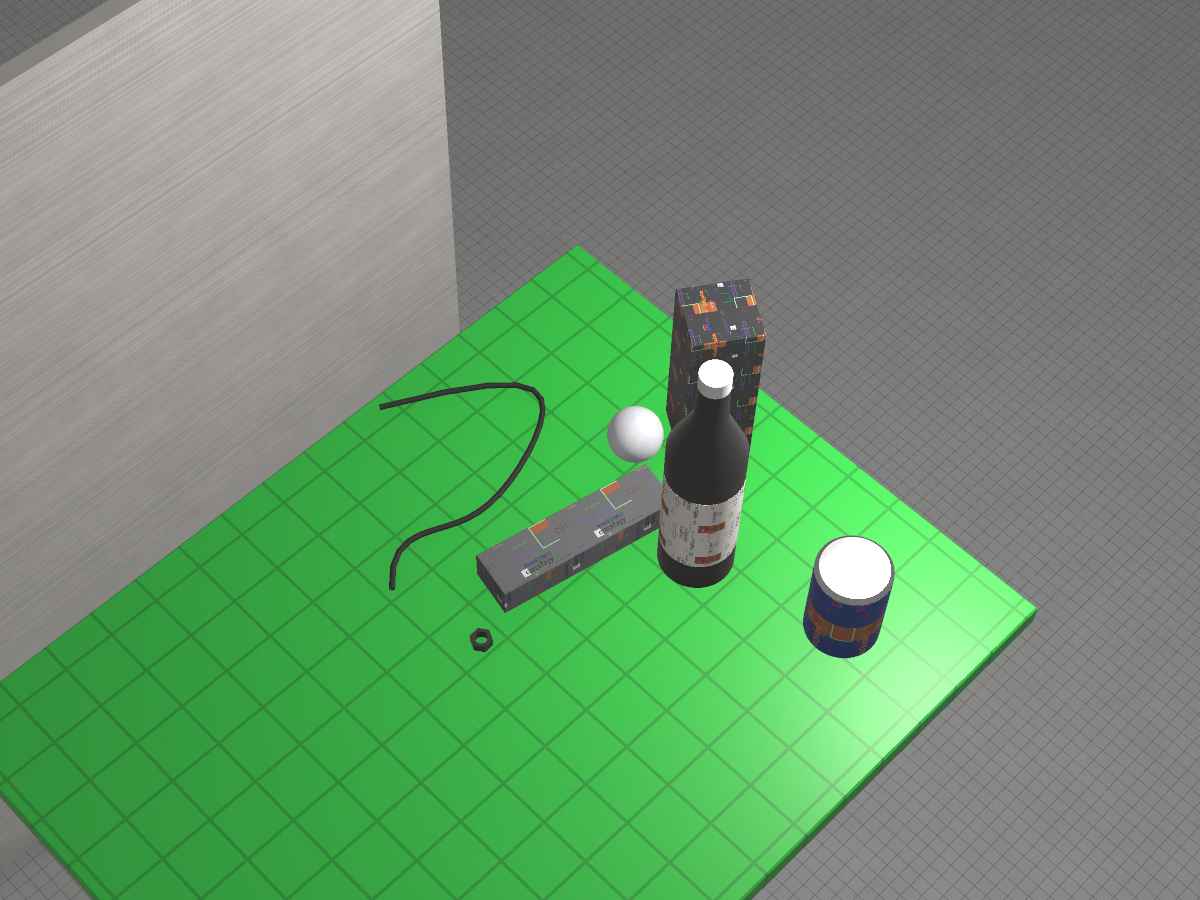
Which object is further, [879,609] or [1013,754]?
[1013,754]

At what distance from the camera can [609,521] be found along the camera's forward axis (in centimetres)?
197.8

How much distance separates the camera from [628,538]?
1994 millimetres

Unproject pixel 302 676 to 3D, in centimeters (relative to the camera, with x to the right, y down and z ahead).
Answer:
(-27.9, 21.3, 191.9)

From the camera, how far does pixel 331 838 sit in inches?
72.00

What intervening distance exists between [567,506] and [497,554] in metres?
0.09

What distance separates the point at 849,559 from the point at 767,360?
1226 mm

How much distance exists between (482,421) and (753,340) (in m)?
0.33

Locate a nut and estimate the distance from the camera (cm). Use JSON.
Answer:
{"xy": [478, 634], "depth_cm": 194.0}

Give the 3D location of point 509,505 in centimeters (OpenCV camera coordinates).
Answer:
(-9.0, 5.5, 202.9)

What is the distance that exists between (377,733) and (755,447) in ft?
1.59

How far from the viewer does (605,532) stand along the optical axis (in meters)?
1.97

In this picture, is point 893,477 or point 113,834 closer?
point 113,834

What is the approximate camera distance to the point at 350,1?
2033 millimetres

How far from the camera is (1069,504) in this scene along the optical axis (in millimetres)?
2943

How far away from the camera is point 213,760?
1.87m

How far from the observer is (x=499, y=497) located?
203.0 centimetres

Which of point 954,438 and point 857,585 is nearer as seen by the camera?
point 857,585

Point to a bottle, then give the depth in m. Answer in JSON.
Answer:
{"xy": [703, 485], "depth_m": 1.829}
